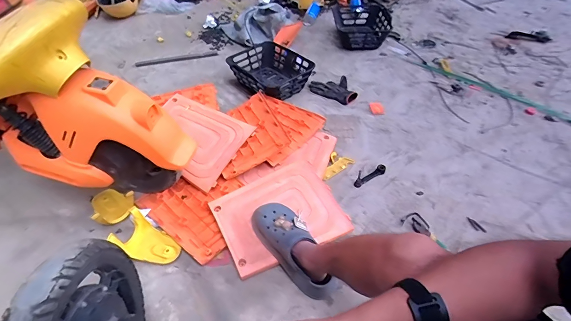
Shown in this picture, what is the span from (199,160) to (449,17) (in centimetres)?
214.0

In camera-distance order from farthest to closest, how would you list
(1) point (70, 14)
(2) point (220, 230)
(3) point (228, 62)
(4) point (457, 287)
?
1. (3) point (228, 62)
2. (2) point (220, 230)
3. (1) point (70, 14)
4. (4) point (457, 287)

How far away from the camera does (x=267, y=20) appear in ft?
5.64

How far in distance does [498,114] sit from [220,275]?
49.27 inches

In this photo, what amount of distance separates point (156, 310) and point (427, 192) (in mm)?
842

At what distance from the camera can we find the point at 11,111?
716mm

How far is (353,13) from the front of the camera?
6.477 feet

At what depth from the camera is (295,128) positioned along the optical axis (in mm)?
1152

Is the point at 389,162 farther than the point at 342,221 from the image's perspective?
Yes

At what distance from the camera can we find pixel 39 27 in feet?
1.98

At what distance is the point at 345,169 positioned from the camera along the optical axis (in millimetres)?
1085

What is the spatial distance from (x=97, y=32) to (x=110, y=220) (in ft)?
4.51

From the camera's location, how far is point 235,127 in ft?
3.54

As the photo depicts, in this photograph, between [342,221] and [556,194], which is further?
[556,194]

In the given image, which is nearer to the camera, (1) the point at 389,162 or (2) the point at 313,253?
(2) the point at 313,253

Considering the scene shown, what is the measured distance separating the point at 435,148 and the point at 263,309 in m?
0.82

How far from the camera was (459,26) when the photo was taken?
83.80 inches

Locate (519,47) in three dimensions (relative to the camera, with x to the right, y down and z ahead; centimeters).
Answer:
(131.5, -63.5, 181.8)

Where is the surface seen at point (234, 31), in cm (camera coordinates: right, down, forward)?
(-27.7, -70.9, 177.0)

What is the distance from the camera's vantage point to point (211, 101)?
1.25 metres

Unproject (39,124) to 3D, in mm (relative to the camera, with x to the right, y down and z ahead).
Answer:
(-562, -82, 740)

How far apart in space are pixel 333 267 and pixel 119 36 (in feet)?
5.78

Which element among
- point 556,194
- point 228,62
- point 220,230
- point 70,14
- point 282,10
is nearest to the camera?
point 70,14
